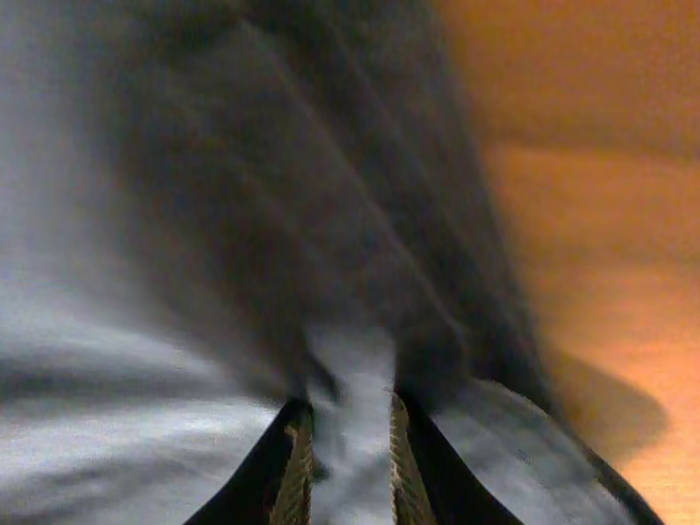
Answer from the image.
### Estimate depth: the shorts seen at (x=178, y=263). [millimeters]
83 millimetres

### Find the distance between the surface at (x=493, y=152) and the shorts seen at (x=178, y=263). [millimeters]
56 millimetres

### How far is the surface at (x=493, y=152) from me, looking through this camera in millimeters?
75 millimetres

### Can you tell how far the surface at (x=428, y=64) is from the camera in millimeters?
68 millimetres

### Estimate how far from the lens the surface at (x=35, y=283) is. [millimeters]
84 millimetres

